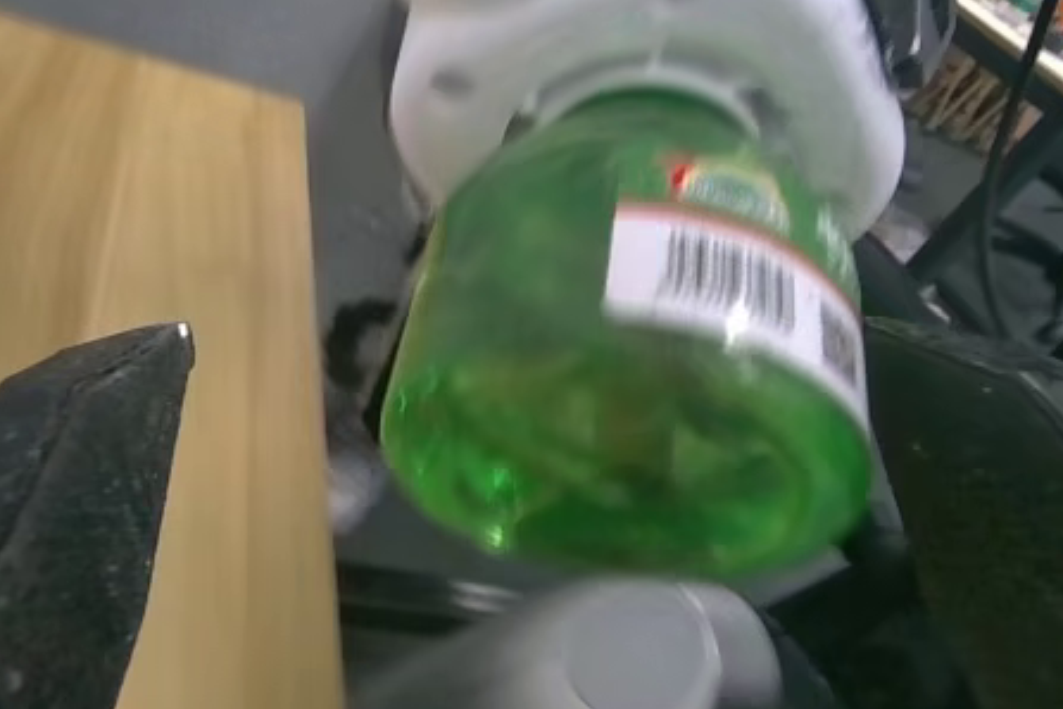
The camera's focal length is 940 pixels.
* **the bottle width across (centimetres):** 4.3
